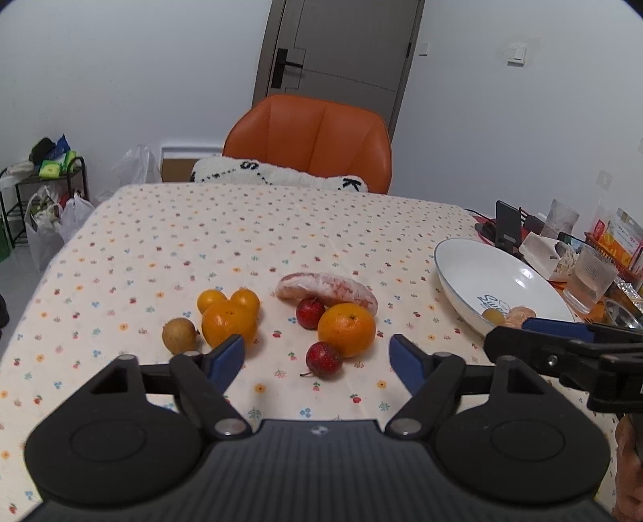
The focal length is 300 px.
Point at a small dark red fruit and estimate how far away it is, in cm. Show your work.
Location: (324, 361)
Edges: (305, 357), (341, 367)
Size in the image = √((341 − 305)² + (367 − 357)²) = 37 px
Real size ≈ 2.6 cm
Distance from the camera = focal length × real size / size in the image = 300 × 2.6 / 37 = 21.1 cm
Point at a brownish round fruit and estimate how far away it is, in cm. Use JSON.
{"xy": [179, 332], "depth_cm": 18.6}
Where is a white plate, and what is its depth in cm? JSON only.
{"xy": [478, 276], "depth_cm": 35.9}
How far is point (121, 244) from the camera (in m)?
0.285
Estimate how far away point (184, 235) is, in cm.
32.7
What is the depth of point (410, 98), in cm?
153.5
